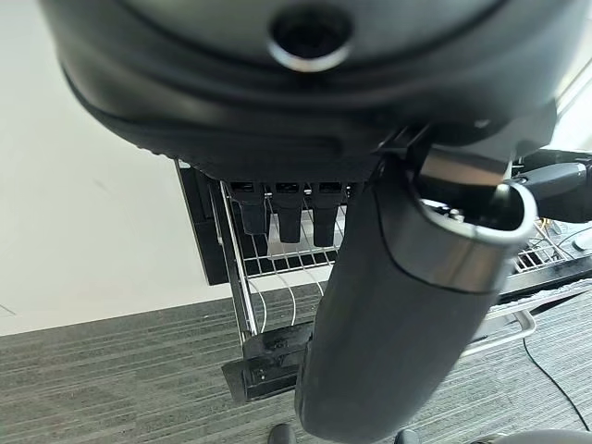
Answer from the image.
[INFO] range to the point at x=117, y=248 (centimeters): 58
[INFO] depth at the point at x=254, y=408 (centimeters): 66
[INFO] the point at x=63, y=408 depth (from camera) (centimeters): 59
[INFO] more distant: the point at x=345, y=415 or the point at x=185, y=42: point at x=345, y=415
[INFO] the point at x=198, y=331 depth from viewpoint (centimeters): 73
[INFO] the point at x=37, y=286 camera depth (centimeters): 61
